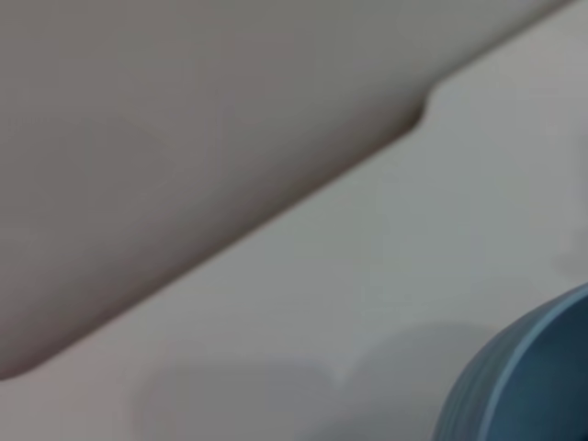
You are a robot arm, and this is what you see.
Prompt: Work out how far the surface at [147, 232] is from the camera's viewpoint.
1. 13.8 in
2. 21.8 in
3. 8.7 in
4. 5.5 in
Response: 1

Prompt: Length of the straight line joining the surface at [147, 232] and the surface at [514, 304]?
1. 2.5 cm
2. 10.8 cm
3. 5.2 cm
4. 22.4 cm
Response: 4

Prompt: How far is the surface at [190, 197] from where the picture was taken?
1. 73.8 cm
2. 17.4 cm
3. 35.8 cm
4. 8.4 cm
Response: 3

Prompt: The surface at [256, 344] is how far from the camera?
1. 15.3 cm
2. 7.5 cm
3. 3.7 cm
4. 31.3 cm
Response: 4

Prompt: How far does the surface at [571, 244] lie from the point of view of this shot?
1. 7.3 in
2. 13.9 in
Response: 2

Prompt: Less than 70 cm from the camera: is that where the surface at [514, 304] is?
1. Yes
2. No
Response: 1

